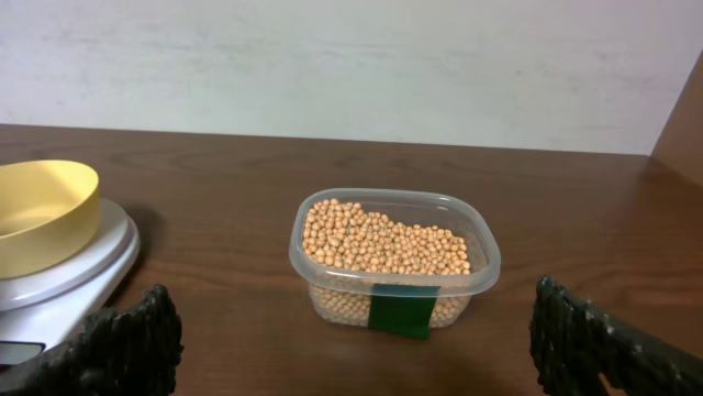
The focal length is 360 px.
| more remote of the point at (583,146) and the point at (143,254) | the point at (583,146) |
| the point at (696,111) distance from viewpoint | 0.600 m |
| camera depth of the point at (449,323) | 0.291 m |
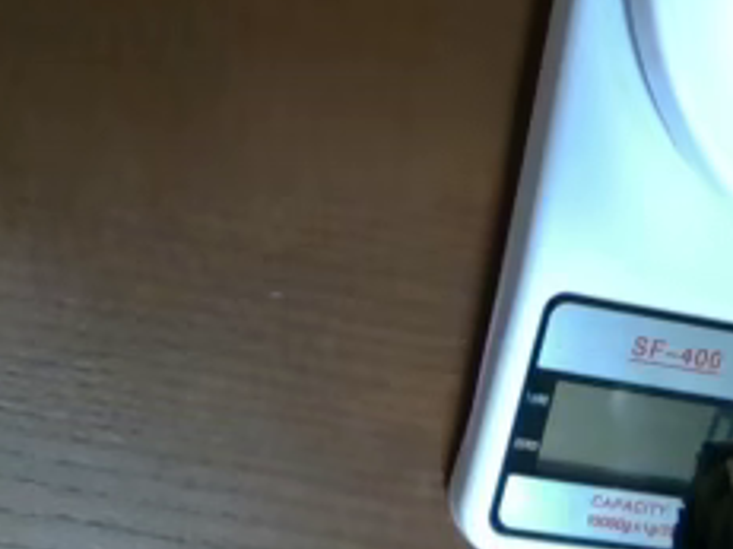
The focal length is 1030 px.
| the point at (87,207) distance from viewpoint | 0.218 m |
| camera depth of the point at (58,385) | 0.221 m |
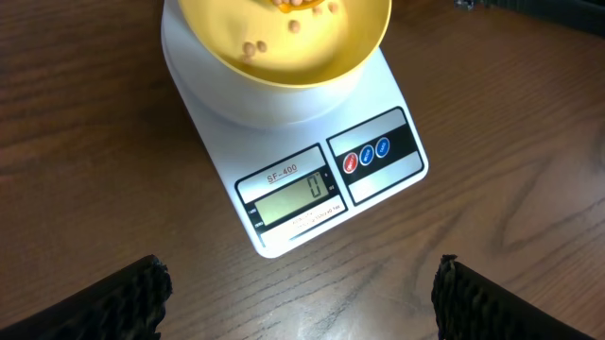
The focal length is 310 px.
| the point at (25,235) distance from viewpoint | 0.204 m |
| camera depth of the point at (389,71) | 0.242 m |
